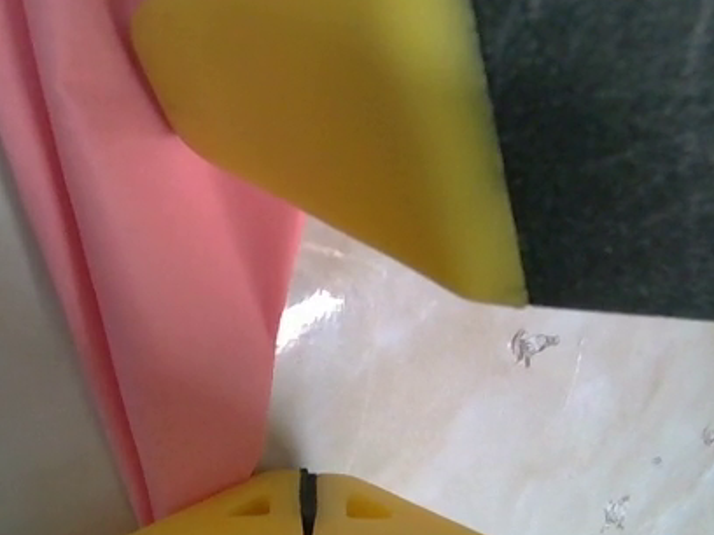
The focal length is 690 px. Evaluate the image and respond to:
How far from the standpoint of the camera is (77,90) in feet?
0.210

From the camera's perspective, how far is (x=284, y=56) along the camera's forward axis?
49 millimetres

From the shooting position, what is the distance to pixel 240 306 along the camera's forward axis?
82 mm

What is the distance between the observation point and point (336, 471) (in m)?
0.100

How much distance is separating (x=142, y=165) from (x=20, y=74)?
0.047 ft

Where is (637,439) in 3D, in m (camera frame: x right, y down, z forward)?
(0.059, 0.036, 0.150)

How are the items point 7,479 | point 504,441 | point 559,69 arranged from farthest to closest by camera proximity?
point 504,441, point 7,479, point 559,69

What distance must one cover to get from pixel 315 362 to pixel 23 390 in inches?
1.47

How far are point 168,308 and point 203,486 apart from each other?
0.080ft

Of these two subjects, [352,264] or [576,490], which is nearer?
[352,264]

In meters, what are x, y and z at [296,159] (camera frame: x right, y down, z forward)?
(-0.005, -0.009, 0.056)

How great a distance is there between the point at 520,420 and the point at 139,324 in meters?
0.075

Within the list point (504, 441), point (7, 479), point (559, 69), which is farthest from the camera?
point (504, 441)

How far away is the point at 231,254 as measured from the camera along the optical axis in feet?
0.260

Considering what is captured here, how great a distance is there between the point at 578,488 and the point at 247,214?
0.096 meters

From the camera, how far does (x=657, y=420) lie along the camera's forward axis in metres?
0.153

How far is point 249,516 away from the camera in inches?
3.04

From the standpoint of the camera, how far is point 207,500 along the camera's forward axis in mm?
80

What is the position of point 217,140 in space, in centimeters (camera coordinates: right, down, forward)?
(-1.3, -1.2, 6.5)

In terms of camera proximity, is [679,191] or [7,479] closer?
[679,191]

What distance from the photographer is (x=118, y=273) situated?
0.234 feet

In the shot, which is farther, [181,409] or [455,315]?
[455,315]

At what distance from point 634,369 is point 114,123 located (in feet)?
0.378
